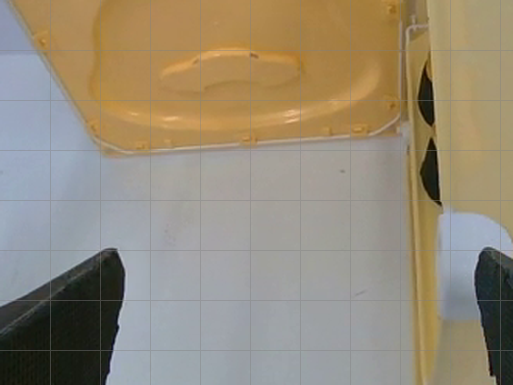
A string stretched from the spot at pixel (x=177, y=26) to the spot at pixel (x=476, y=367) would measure 43.4 centimeters.
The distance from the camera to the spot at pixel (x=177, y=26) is 57.3 centimeters.
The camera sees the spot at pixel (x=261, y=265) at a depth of 60.9 centimeters.
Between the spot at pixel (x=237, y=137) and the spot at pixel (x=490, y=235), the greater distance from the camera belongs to the spot at pixel (x=237, y=137).
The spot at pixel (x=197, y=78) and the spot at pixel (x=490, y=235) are 48.1 centimeters apart.
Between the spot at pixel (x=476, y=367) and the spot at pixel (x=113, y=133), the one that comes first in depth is the spot at pixel (x=476, y=367).
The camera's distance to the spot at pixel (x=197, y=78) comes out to 62.9 centimeters.
